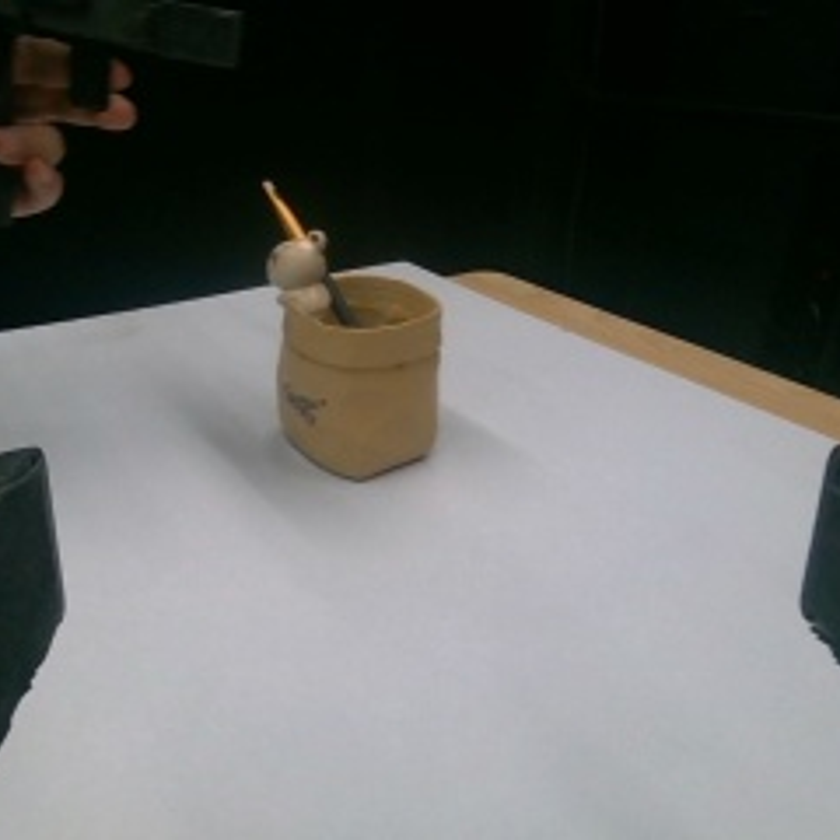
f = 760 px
With the gripper opened to 4 centimetres, will the cup fit between the fingers? True or false?
false
Please report the distance between the lens and the cup. Answer in cm.
33.5 centimetres
